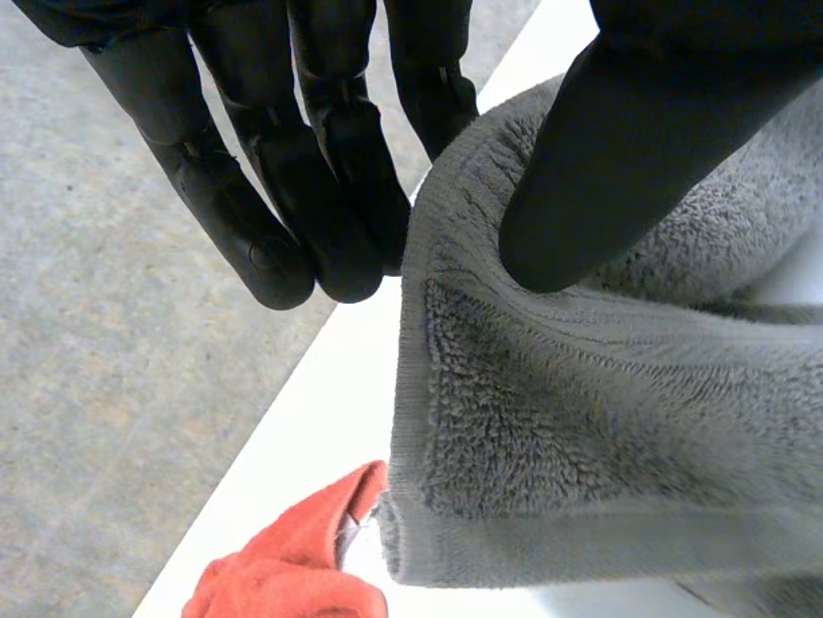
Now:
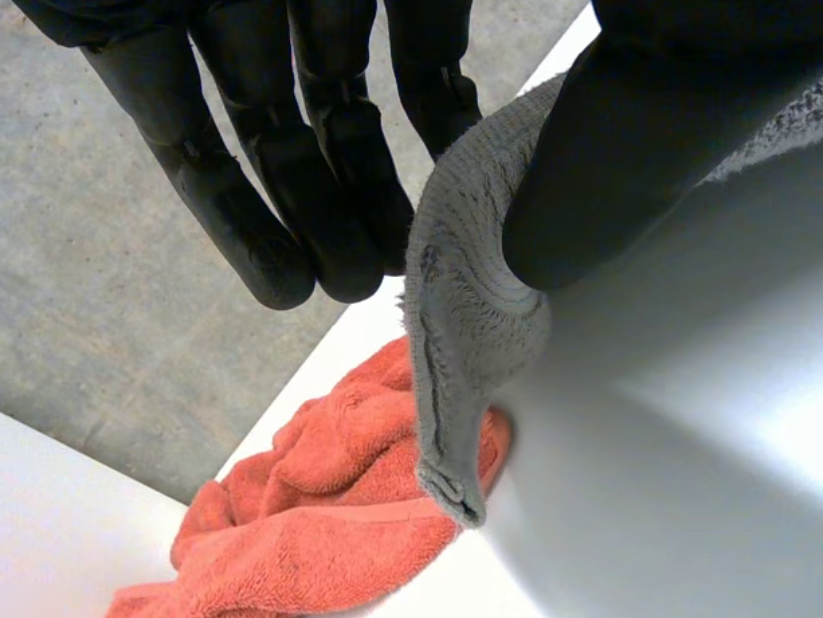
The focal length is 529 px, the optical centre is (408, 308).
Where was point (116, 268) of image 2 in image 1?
[3, 445]
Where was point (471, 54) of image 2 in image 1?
hidden
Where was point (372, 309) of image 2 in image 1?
[269, 453]
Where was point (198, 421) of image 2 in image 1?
[99, 581]
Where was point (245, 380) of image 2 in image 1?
[147, 531]
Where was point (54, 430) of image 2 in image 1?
out of view
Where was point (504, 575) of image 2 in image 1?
out of view
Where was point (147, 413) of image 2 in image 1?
[42, 584]
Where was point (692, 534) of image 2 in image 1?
out of view
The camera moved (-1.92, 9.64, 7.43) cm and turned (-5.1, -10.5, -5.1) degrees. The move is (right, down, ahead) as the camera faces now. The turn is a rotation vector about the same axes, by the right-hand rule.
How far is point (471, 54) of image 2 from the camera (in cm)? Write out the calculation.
In image 1: hidden, so can't triangulate
Estimated depth ≈ 60.1 cm
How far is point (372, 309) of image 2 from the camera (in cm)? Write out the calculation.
In image 1: (269, 453)
Lens distortion: small
With the camera's turn undone = (269, 453) rotated by (5.1, 10.5, 5.1) degrees = (361, 392)
Shift in y = 392 - 309 = 83 px
Pixels from centre = 392 - 308 = 84 px
Depth = (focal length × move down - pixels from centre × move ahead) / shift = (529 × 9.64 - 84 × 7.43) / 83 = (5099.56 - 624.12) / 83 = 4475.44 / 83 = 53.9 cm
